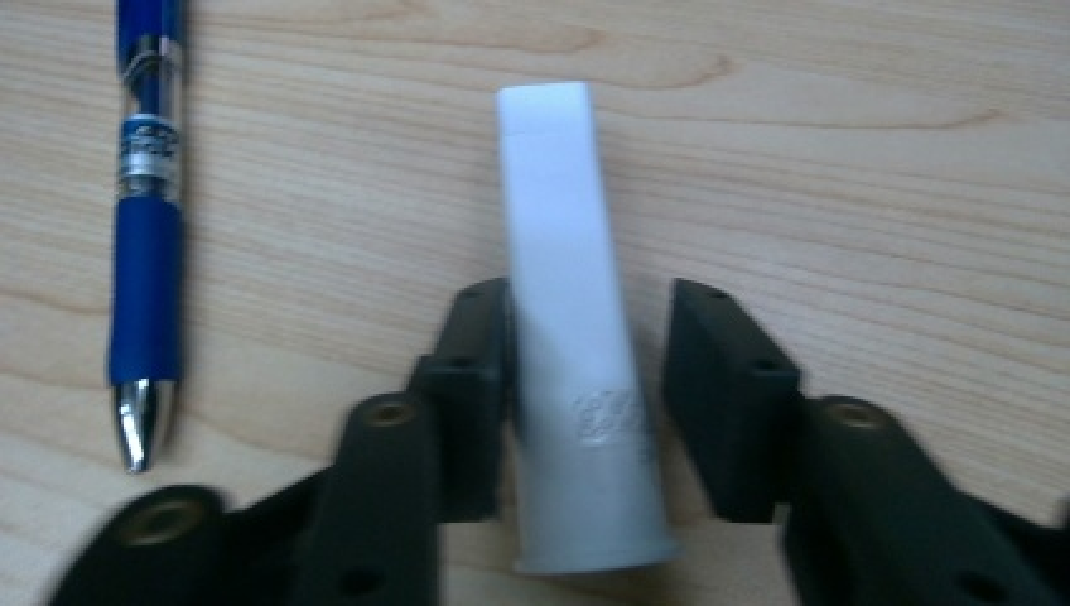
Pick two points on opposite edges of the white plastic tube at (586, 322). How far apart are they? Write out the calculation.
Physical span ≈ 8.7 cm
Edges: (577, 85), (596, 570)
Span in the image = √((596 - 577)² + (570 - 85)²) = 485 px
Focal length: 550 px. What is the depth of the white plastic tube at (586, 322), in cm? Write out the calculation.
Depth = focal length · physical span / span in the image = 550 · 8.7 / 485 = 9.9 cm
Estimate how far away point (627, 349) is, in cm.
9.2
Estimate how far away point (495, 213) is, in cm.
12.3
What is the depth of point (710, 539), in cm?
10.2
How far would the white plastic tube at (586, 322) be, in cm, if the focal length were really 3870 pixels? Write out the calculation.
Depth = focal length · physical span / span in the image = 3870 · 8.7 / 485 = 69.4 cm
